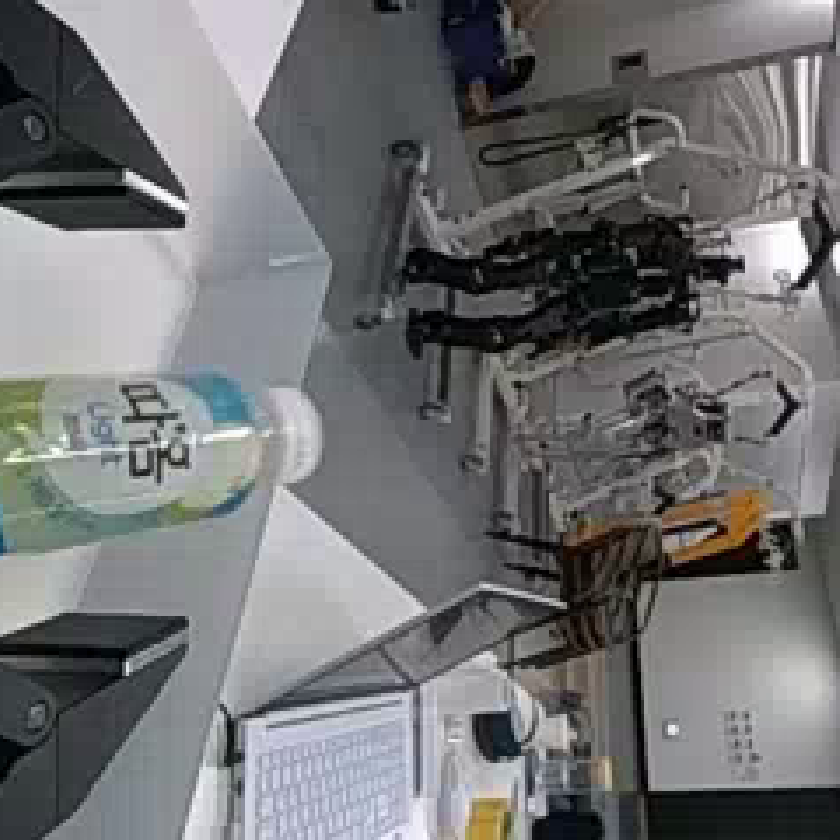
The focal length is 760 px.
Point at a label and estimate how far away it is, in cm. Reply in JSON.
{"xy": [127, 428], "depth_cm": 22.3}
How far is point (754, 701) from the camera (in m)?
7.621
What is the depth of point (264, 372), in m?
0.413
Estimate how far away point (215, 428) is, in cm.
25.1
